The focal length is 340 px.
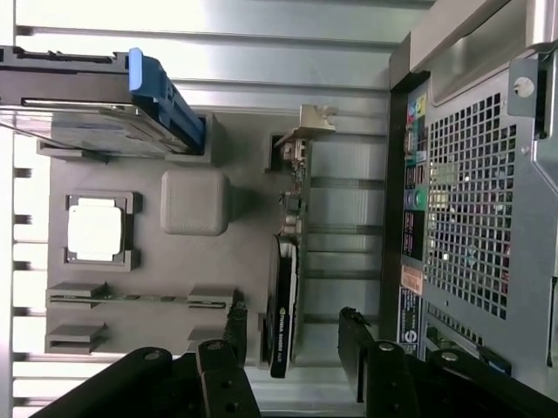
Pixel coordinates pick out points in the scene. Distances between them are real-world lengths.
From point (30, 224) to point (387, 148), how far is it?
311 mm

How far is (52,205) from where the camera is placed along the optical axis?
28.4cm

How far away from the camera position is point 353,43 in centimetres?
29.5

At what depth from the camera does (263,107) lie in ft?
0.97

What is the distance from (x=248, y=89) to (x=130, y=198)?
13.6 centimetres

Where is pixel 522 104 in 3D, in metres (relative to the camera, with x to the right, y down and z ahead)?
(0.105, -0.047, 0.146)

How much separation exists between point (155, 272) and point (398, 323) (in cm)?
20.9

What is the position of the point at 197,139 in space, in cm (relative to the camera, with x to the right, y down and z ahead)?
(-5.6, -5.1, 23.9)

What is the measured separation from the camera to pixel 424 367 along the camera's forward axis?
9.8cm

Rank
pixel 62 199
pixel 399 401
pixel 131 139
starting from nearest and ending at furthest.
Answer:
pixel 399 401, pixel 131 139, pixel 62 199

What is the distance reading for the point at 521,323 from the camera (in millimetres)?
148

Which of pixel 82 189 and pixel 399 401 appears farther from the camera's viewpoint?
pixel 82 189

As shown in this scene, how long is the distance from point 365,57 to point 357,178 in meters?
0.11

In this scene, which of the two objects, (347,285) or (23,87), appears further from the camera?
(347,285)

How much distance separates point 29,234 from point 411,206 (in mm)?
323

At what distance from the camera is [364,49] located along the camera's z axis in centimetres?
29.6

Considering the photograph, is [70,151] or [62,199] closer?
[70,151]

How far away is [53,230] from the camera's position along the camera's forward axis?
0.28m

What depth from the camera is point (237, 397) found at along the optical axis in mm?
77

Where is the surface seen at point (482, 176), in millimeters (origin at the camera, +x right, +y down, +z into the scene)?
(108, -19, 180)

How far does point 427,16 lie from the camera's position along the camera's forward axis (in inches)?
8.54

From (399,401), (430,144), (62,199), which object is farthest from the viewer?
(62,199)

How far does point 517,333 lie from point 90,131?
0.770 feet
